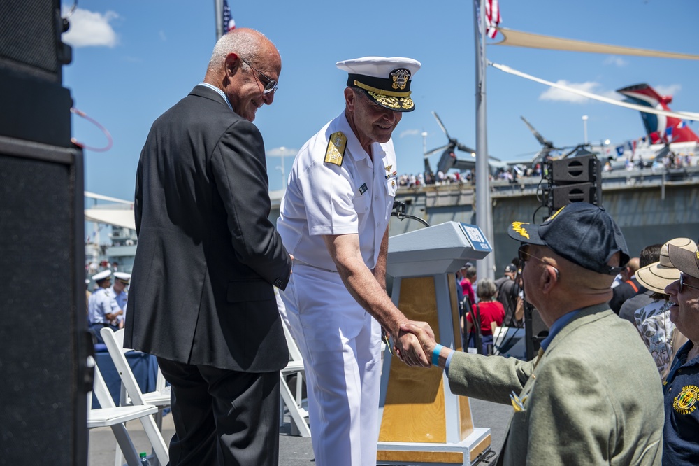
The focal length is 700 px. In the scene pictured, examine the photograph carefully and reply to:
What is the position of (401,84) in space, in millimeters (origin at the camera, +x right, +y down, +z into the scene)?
(243, -694, 3250)

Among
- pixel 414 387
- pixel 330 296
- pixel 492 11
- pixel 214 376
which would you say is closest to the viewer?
pixel 214 376

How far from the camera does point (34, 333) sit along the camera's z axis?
128 cm

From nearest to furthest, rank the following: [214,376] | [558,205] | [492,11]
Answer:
[214,376]
[558,205]
[492,11]

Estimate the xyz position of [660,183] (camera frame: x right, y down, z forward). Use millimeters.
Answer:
(21317, -3381, 47719)

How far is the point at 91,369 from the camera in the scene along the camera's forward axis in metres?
1.40

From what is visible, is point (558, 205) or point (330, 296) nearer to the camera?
point (330, 296)

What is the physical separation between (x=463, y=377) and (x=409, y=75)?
5.27 ft

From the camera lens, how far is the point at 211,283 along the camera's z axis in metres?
2.55

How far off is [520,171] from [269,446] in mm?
59553

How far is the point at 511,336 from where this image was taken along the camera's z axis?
39.2 ft

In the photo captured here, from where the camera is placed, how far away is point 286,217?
3.28 m

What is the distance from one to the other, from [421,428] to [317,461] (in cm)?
120

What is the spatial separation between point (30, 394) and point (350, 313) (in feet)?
6.47

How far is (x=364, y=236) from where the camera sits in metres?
3.31

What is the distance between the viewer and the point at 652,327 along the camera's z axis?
4.18m

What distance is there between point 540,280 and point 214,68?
1.58 metres

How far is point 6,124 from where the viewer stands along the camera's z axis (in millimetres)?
1247

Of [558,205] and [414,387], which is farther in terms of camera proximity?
[558,205]

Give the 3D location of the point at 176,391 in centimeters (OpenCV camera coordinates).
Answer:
(-69, 63, 276)

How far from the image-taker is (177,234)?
257 centimetres

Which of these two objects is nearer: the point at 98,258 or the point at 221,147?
the point at 221,147

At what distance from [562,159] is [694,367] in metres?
9.95
